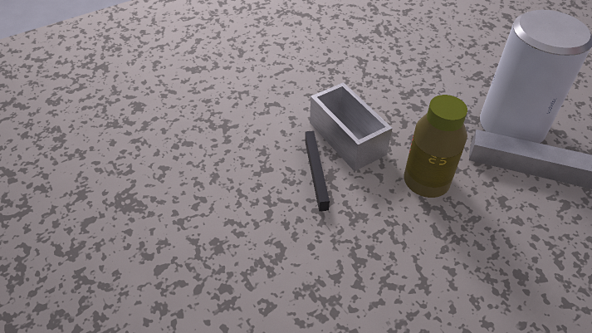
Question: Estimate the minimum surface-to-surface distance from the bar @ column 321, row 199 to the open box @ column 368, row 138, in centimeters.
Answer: 1

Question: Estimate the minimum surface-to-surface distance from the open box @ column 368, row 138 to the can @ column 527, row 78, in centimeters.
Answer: 11

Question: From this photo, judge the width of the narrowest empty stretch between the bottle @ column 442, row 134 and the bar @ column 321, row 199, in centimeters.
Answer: 8

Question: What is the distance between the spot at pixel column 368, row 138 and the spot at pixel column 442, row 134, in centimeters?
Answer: 7

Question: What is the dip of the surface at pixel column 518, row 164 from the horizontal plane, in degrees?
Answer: 90

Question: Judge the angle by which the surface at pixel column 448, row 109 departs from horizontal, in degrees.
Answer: 0

